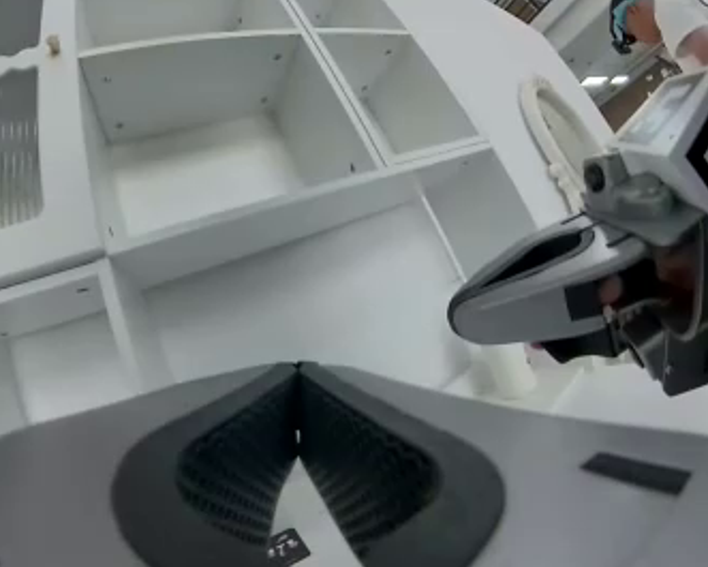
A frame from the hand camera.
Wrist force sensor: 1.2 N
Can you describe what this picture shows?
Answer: A tilted view of a white cabinet with empty open compartments, with dark gripper jaws at the bottom and another gripper-like device on the right.
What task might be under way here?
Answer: Possibly handling or tidying a white cabinet
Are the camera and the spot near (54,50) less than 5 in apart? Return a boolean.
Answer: false
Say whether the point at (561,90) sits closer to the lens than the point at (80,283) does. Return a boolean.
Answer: false
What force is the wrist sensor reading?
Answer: The wrist force sensor reads 1.2 N.
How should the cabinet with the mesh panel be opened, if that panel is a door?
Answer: Pull gently by its knob
